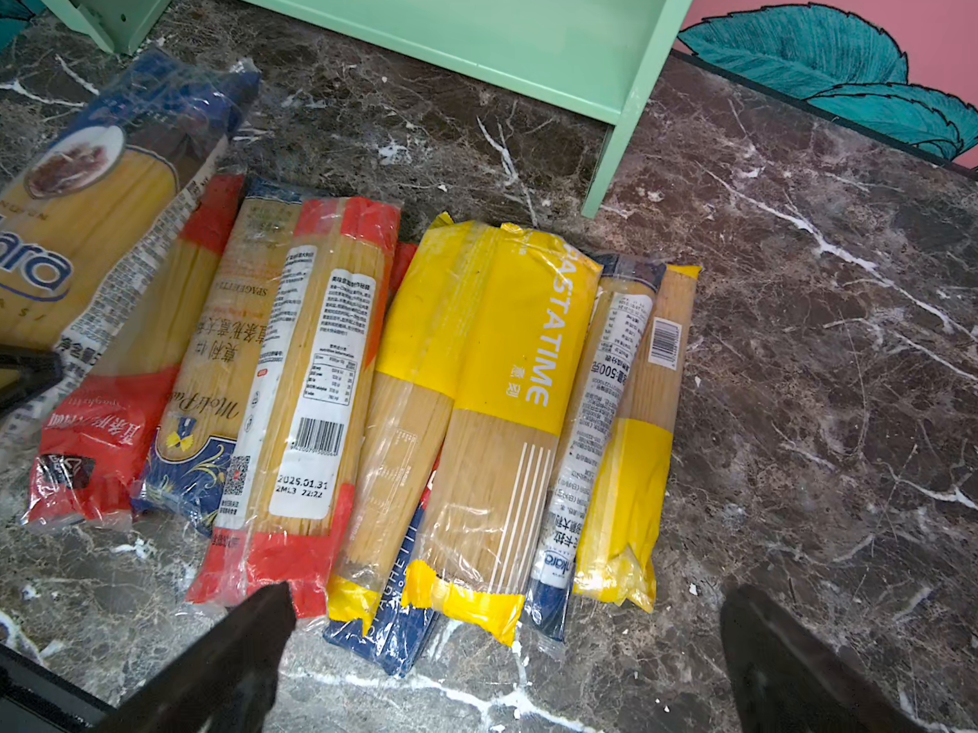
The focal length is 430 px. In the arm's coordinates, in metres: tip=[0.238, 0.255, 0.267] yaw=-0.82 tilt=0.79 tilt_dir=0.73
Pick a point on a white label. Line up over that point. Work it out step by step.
White label: pixel (301, 498)
Spot straight below the gripper: (494, 548)
Offset right in the picture ~ -0.120 m
Offset up in the picture ~ 0.028 m
Picture right, in the arm's axes = (cos(yaw), sin(yaw)) = (cos(-0.82), sin(-0.82)) = (0.682, -0.731)
Picture up, in the arm's axes = (-sin(yaw), cos(yaw)) = (0.731, 0.682)
Move = offset right * picture right + offset up * picture up = -0.120 * (0.682, -0.731) + 0.028 * (0.731, 0.682) = (-0.061, 0.107) m
Goal = tip + move = (0.238, 0.255) + (-0.061, 0.107) = (0.177, 0.362) m
Length of the move = sqrt((-0.061)**2 + 0.107**2) = 0.123 m
Lined up to begin with (within 0.02 m)? 0.123 >= 0.02, so no
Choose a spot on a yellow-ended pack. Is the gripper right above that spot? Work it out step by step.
Yellow-ended pack: pixel (615, 576)
Spot straight below the gripper: (494, 548)
Offset right in the picture ~ 0.085 m
Offset up in the picture ~ -0.019 m
Picture right, in the arm's axes = (cos(yaw), sin(yaw)) = (cos(-0.82), sin(-0.82)) = (0.682, -0.731)
Picture up, in the arm's axes = (-sin(yaw), cos(yaw)) = (0.731, 0.682)
Move = offset right * picture right + offset up * picture up = 0.085 * (0.682, -0.731) + (-0.019) * (0.731, 0.682) = (0.044, -0.075) m
Goal = tip + move = (0.238, 0.255) + (0.044, -0.075) = (0.282, 0.180) m
Length of the move = sqrt(0.044**2 + (-0.075)**2) = 0.087 m
Lined up (within 0.02 m)? 0.087 >= 0.02, so no
